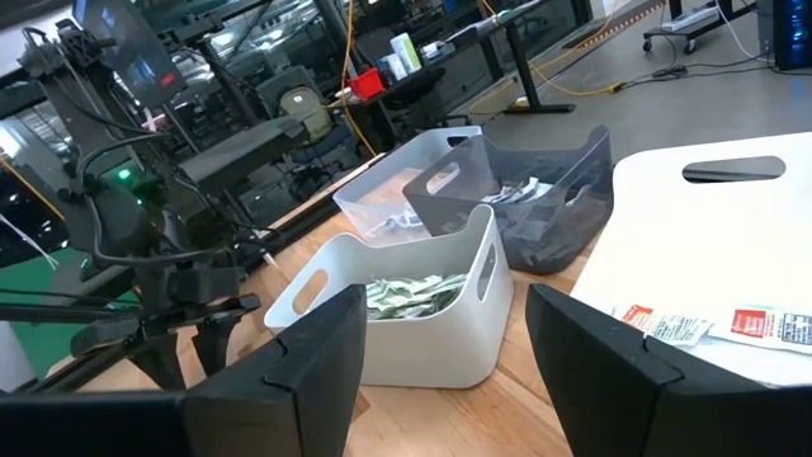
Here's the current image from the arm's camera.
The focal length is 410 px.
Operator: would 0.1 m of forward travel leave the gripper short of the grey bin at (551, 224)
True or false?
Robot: true
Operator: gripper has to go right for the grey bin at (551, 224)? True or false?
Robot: true
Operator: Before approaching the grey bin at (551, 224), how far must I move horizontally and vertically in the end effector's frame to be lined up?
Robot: right: 0.109 m, then down: 0.065 m
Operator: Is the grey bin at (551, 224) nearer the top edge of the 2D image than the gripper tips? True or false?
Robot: true
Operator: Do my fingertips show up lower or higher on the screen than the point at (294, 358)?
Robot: higher
